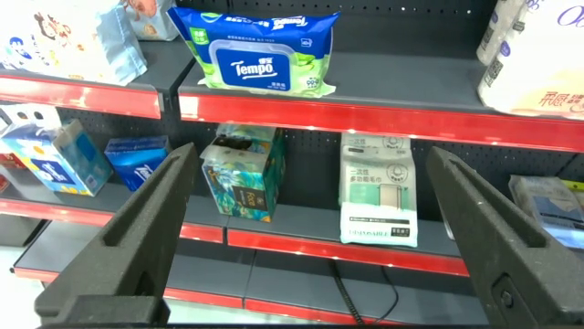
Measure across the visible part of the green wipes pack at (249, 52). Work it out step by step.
Physical span ≈ 17.5 cm
Opposite edges: (191, 50), (330, 55)
Span in pixels = √((330 - 191)² + (55 - 50)²) = 139 px
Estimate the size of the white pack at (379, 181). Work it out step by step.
Physical span ≈ 22.0 cm
Opposite edges: (378, 243), (380, 148)
Span in pixels = √((380 - 378)² + (243 - 148)²) = 95 px
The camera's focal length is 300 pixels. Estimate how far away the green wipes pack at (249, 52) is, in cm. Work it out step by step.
Distance = focal length · physical span / span in pixels = 300 · 17.5 / 139 = 37.8 cm
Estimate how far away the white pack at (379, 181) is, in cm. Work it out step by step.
Distance = focal length · physical span / span in pixels = 300 · 22.0 / 95 = 69.5 cm
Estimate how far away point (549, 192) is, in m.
0.702
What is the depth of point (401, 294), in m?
0.926
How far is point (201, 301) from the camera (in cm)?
94.0
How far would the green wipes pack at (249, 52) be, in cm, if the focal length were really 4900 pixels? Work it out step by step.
Distance = focal length · physical span / span in pixels = 4900 · 17.5 / 139 = 616.9 cm
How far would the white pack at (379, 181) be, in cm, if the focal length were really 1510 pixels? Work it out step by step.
Distance = focal length · physical span / span in pixels = 1510 · 22.0 / 95 = 349.7 cm
